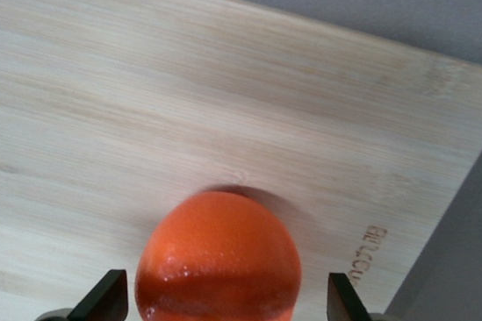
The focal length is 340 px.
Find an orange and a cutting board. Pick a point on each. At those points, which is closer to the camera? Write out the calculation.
Orange: at (218, 277), depth ~ 13.1 cm
Cutting board: at (126, 93), depth ~ 15.6 cm
Depths: 13.1 < 15.6
Closer: orange
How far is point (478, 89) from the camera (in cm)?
14.1
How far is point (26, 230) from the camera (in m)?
0.20
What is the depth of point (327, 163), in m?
0.16
